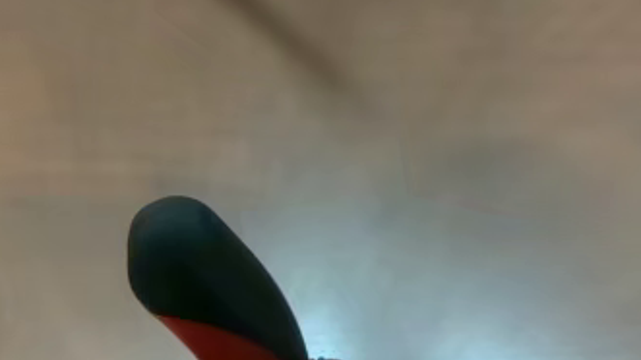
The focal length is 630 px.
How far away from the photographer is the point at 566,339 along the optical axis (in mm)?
292

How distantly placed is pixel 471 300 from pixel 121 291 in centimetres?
16.4

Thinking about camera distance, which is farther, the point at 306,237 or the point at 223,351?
the point at 306,237

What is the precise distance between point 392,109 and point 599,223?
103 millimetres

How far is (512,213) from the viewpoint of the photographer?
11.18 inches

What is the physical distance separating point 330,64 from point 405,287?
10.6 cm

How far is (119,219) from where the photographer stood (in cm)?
29.1

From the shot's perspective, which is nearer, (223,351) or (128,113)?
(223,351)

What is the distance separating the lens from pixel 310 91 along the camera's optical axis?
0.914 feet

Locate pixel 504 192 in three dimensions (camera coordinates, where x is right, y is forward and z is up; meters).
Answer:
(0.080, 0.282, -0.006)

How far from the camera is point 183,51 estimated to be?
278mm

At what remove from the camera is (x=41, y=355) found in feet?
0.996

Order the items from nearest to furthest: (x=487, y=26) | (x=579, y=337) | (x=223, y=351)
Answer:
(x=223, y=351) → (x=487, y=26) → (x=579, y=337)

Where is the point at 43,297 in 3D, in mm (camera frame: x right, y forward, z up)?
(-135, 299, -57)

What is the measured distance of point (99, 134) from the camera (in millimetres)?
285

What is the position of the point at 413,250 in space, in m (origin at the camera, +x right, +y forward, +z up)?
(0.041, 0.288, -0.032)

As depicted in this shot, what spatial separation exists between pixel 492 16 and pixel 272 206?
12.6 centimetres

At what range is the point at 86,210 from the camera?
291 millimetres

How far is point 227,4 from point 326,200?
0.319ft

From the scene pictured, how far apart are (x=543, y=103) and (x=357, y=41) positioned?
0.084 m

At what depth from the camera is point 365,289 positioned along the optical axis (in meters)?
0.292

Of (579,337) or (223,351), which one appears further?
(579,337)

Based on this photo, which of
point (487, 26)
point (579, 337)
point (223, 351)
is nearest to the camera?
point (223, 351)
